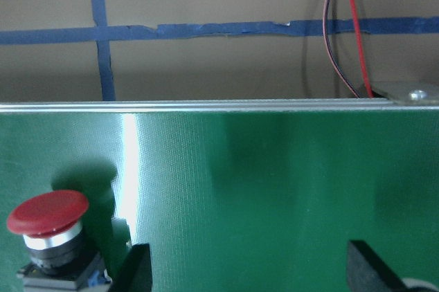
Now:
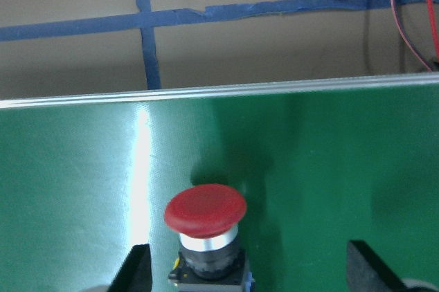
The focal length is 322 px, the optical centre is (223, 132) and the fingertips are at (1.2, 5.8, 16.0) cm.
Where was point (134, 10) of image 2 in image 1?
[91, 23]
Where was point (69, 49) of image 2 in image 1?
[29, 57]
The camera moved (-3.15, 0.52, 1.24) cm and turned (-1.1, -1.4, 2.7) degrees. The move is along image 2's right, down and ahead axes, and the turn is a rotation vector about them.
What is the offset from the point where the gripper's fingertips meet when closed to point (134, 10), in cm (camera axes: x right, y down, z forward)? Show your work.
In image 1: (91, 23)
Lens distortion: small
Without the rotation = (91, 23) rotated by (1.1, 1.4, -2.7) degrees = (94, 23)
Disparity in x = 94 - 134 = -40 px
Pixels from centre = 94 - 223 = -129 px
Depth = (focal length * move right - pixels from centre * move ahead) / disparity = (322 * (-3.15) - (-129) * 1.24) / (-40) = (-1014.3 - (-159.96)) / (-40) = -854.34 / (-40) = 21.4 cm
Right of the camera = (x - centre x) * depth / focal length = (134 - 223) * 21.4 / 322 = -5.9 cm
Down from the camera = (y - centre y) * depth / focal length = (10 - 132) * 21.4 / 322 = -8.1 cm
Offset = (right, down, depth) - fingertips = (-5.9, -8.1, 21.4) - (1.2, 5.8, 16.0) = (-7.1, -13.9, 5.4) cm
Would the fingertips close on that exact spot? no
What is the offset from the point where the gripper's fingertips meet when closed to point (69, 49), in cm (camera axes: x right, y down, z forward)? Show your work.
In image 1: (29, 57)
Lens distortion: small
Without the rotation = (29, 57) rotated by (1.1, 1.4, -2.7) degrees = (35, 61)
Disparity in x = 35 - 69 = -34 px
Pixels from centre = 35 - 223 = -188 px
Depth = (focal length * move right - pixels from centre * move ahead) / disparity = (322 * (-3.15) - (-188) * 1.24) / (-34) = (-1014.3 - (-233.12)) / (-34) = -781.18 / (-34) = 23.0 cm
Right of the camera = (x - centre x) * depth / focal length = (69 - 223) * 23.0 / 322 = -11.0 cm
Down from the camera = (y - centre y) * depth / focal length = (49 - 132) * 23.0 / 322 = -5.9 cm
Offset = (right, down, depth) - fingertips = (-11.0, -5.9, 23.0) - (1.2, 5.8, 16.0) = (-12.2, -11.7, 7.0) cm
Would the fingertips close on that exact spot? no
